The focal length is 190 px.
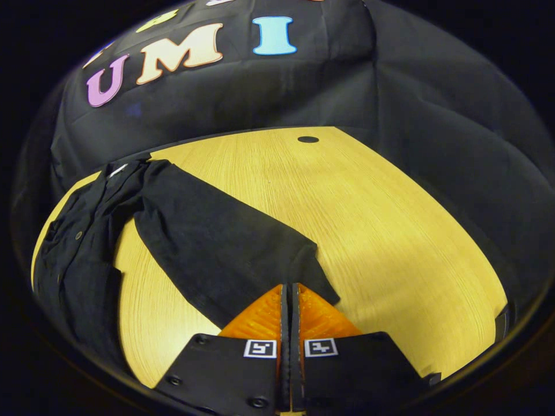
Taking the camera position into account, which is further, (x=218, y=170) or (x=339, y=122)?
(x=339, y=122)

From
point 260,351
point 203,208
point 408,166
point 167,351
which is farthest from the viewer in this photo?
point 408,166

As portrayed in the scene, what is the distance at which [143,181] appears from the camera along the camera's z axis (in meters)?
0.30

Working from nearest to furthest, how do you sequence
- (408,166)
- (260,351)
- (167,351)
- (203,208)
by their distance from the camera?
(260,351) → (167,351) → (203,208) → (408,166)

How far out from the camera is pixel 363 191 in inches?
9.99

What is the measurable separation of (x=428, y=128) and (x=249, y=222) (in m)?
0.74

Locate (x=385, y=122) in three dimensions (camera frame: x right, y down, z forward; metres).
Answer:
(0.473, -0.451, 0.672)

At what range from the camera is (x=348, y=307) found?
0.12 metres

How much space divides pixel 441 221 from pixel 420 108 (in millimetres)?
615

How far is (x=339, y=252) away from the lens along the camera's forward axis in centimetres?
17.3

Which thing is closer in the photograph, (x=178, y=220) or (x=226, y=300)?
(x=226, y=300)

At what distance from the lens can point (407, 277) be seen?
0.14m

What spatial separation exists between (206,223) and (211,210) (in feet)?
0.09

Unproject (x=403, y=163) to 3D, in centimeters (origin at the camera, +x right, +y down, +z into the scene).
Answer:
(53.0, -23.0, 66.4)

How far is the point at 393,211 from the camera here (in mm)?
217

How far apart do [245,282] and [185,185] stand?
0.715ft

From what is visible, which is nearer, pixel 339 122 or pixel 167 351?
pixel 167 351

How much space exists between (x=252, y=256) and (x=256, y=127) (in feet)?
2.24

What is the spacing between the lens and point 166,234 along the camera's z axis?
198 millimetres

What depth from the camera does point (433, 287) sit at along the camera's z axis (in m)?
0.12

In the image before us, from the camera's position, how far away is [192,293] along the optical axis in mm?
139

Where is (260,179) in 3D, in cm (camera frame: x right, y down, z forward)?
(-2.6, -4.9, 28.9)

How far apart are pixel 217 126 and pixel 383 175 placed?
0.64 m
